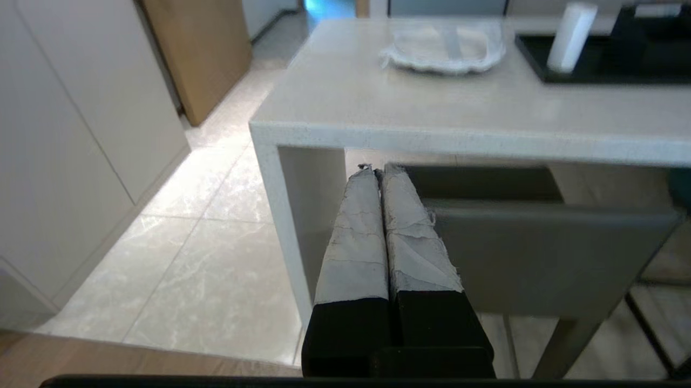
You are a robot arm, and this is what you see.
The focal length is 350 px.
how far away is the kitchen counter @ (431,116) from the camera in this shot
Use a full sentence.
From the viewpoint of this photo, the kitchen counter @ (431,116) is 1.8 feet away.
Is the spot at pixel (329,91) further away from the camera than the spot at pixel (191,292)?
no
depth of the spot at pixel (261,199)
Use a full sentence.
The distance from the camera to the spot at pixel (261,199) is 5.5 feet.
Distance of the spot at pixel (154,138) from the lens? Use a full sentence.
The spot at pixel (154,138) lies at roughly 5.6 feet from the camera.
Between the spot at pixel (648,191) and the spot at pixel (85,318), which is at greater depth? Use a full sentence.
Depth comparison of the spot at pixel (648,191) and the spot at pixel (85,318): the farther is the spot at pixel (648,191).
